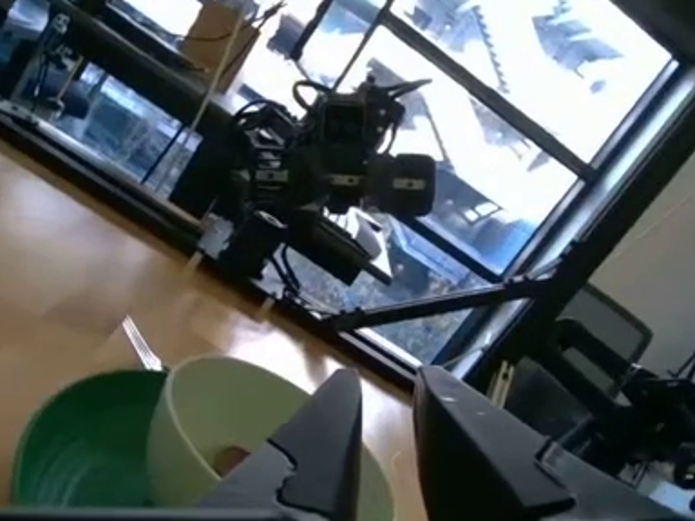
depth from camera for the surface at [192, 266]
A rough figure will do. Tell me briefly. In this image, the depth of the surface at [192, 266] is roughly 0.71 m.
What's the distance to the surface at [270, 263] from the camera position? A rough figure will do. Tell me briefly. The range from the camera to the surface at [270, 263] is 0.81 m.
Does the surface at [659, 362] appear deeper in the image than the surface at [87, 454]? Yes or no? yes
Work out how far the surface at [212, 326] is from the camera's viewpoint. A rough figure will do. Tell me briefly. The camera is separated from the surface at [212, 326] by 0.59 m.
